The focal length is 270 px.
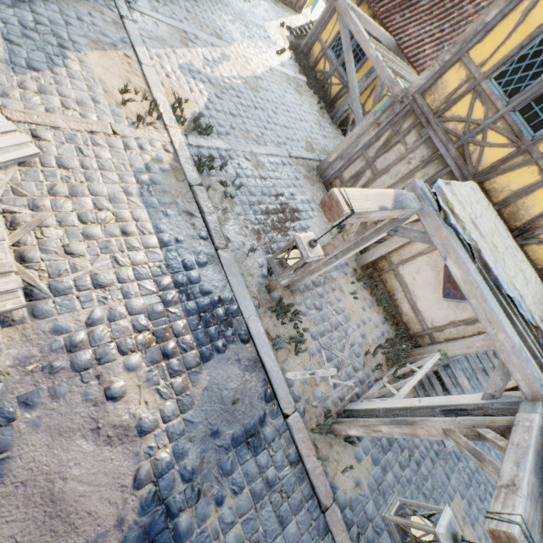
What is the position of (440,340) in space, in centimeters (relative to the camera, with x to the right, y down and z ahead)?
(413, 169, 663)

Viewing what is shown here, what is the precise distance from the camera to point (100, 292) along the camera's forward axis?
3719mm

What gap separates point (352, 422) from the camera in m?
4.40

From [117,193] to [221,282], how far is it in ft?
7.31

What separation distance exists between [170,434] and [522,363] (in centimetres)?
428

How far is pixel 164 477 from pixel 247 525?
51.8 inches

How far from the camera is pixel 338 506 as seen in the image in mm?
4340

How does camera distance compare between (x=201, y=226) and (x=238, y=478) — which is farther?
(x=201, y=226)

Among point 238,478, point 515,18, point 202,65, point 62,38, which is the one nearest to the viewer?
point 238,478

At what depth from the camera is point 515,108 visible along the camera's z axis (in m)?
4.93

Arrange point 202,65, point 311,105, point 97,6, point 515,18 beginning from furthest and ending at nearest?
point 311,105, point 202,65, point 97,6, point 515,18

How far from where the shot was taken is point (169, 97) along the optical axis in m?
6.07

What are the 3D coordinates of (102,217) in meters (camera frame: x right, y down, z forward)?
(-2.59, -0.82, 4.15)

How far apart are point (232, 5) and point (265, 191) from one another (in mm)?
8627

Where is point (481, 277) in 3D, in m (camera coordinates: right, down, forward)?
(2.62, 0.07, 3.39)

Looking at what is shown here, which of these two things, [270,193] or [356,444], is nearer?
[356,444]

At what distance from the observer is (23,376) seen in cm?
297

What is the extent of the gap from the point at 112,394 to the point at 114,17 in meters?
7.96

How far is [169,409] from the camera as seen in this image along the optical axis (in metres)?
3.60

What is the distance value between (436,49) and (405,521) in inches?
445

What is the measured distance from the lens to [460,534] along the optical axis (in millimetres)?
2152

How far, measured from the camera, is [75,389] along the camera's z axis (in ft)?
10.4
